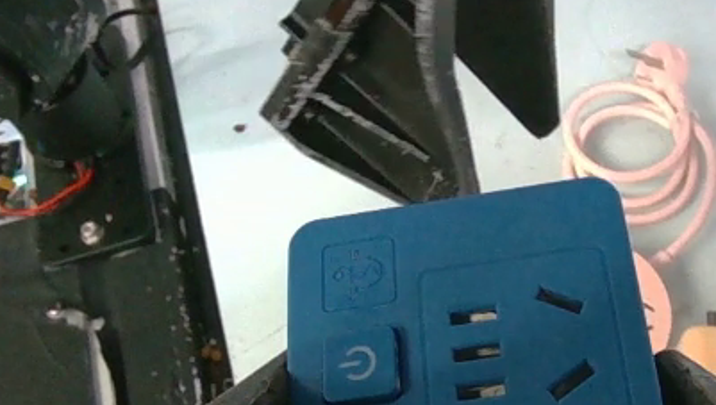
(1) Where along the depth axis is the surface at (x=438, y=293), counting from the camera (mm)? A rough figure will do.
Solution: about 124 mm
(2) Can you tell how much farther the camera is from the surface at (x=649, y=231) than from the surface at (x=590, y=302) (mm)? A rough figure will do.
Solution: about 351 mm
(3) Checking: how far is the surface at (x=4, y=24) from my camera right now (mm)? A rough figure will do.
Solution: about 450 mm
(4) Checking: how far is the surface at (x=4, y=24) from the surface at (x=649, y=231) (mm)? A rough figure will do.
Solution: about 383 mm
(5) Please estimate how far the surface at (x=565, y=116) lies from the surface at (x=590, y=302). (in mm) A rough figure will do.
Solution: about 413 mm
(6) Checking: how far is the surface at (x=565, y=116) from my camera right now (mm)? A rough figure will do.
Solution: about 509 mm
